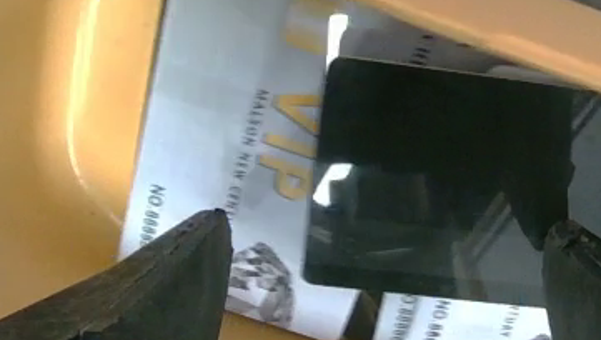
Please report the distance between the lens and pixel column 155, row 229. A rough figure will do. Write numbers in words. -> Seventeen centimetres
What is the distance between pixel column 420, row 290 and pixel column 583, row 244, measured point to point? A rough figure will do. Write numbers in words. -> Five centimetres
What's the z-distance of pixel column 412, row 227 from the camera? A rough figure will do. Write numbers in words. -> Fifteen centimetres
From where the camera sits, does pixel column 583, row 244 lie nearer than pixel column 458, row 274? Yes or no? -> Yes
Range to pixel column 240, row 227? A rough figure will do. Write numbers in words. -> Sixteen centimetres
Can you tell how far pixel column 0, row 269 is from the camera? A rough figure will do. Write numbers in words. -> Fifteen centimetres
